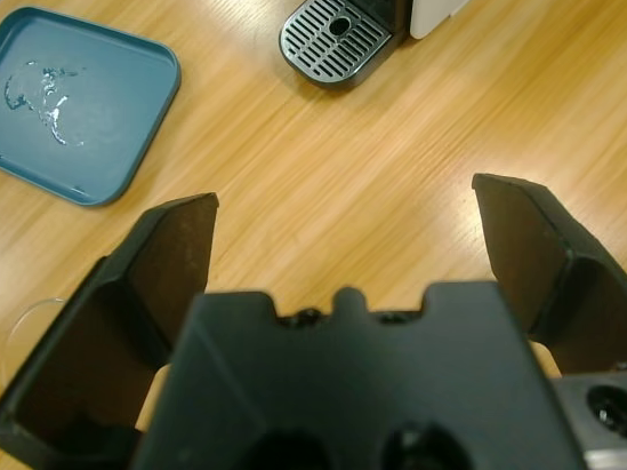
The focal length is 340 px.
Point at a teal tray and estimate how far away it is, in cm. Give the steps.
Position in the image: (65, 104)
Opposite edges: (28, 181), (99, 27)
Size in pixels = √((99 − 28)² + (181 − 27)²) = 170 px
Actual size ≈ 17.0 cm
Depth = focal length × actual size ÷ size in pixels = 340 × 17.0 ÷ 170 = 34.0 cm
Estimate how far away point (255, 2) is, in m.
0.34
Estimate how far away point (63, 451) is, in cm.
5.3
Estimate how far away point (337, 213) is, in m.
0.29
